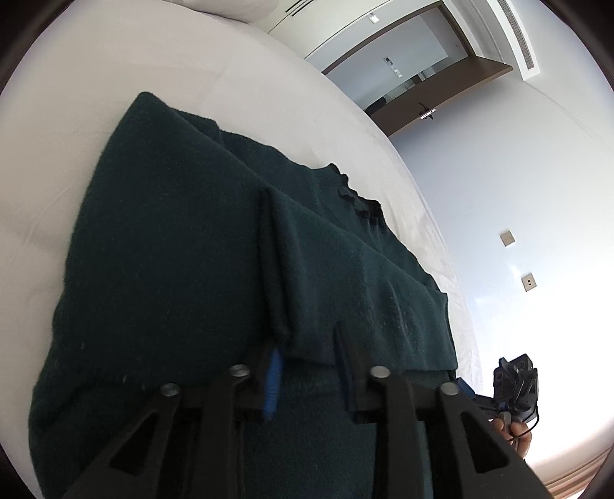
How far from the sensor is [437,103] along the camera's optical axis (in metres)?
1.39

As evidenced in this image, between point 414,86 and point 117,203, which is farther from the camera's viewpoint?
point 414,86

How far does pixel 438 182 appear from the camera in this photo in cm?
146.3

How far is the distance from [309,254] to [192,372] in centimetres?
9.6

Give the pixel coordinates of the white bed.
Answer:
[77,114]

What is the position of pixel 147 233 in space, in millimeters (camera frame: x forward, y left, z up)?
(87, 72, 14)

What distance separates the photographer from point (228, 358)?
3.79 inches

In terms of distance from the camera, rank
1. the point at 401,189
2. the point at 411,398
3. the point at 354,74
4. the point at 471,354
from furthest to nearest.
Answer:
the point at 354,74 → the point at 401,189 → the point at 471,354 → the point at 411,398

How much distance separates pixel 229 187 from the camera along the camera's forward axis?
0.12 meters

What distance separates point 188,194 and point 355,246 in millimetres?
127

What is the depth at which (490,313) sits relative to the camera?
1004mm

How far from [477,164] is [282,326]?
5.945 ft

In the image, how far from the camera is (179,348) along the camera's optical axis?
0.08m

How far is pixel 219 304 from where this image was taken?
103 millimetres

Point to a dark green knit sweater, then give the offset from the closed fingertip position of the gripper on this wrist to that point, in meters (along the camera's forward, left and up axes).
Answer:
(172, 250), offset (-0.036, 0.061, 0.041)

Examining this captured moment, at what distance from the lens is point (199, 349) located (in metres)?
0.09

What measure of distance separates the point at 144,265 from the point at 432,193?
179.0 centimetres

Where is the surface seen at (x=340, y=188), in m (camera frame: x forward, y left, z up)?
(0.247, -0.037, 0.084)

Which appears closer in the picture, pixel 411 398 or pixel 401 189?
pixel 411 398
